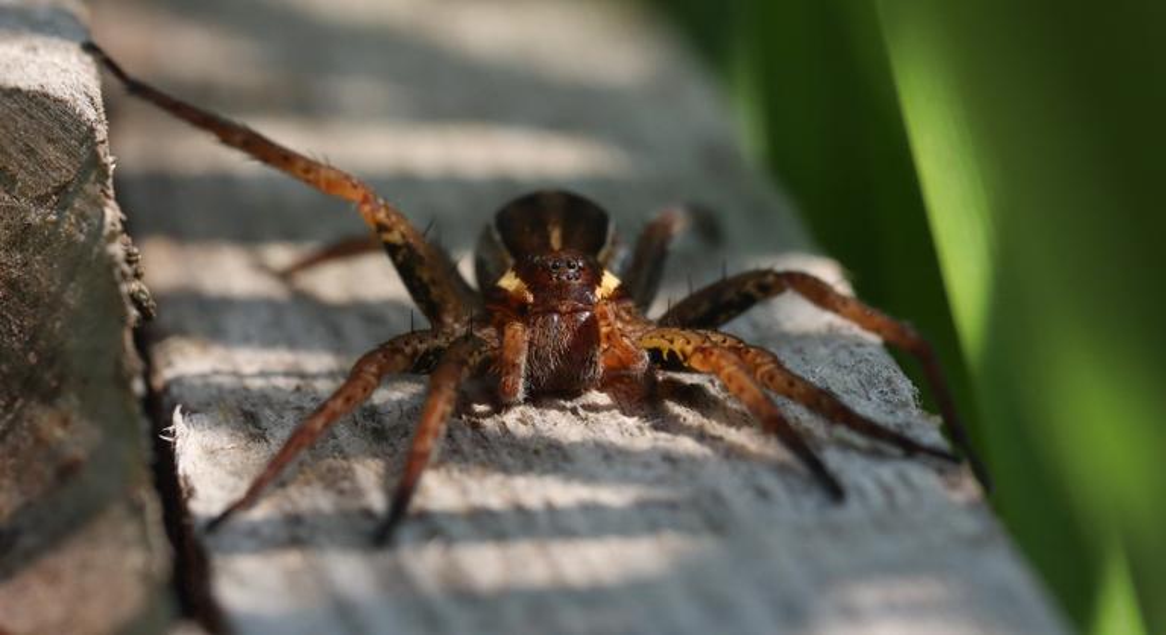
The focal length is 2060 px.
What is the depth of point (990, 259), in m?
0.10
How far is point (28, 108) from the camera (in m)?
0.09
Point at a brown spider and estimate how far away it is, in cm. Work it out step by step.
Pixel: (559, 316)
Endpoints: (85, 49), (948, 401)
Size in the image = sqrt((948 - 85)**2 + (401 - 49)**2) = 932 px
Physical size ~ 4.8 cm
Distance = focal length * physical size / size in the image = 2060 * 4.8 / 932 = 10.6 cm
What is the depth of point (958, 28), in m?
0.11
